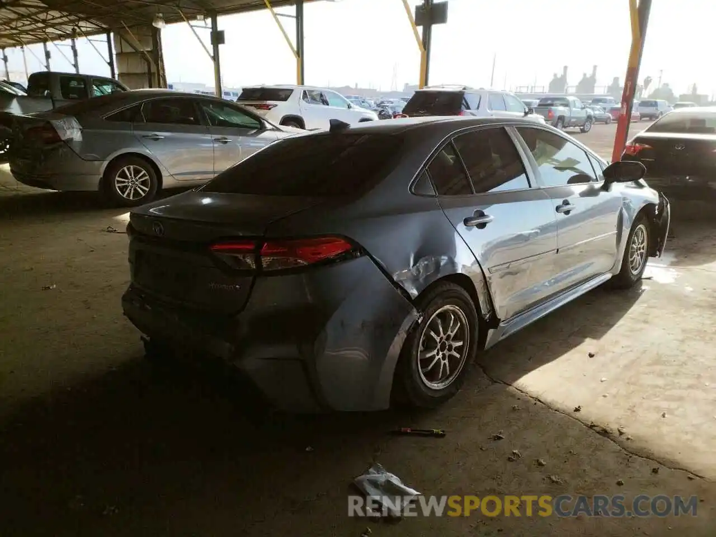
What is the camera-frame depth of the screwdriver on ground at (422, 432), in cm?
245.5
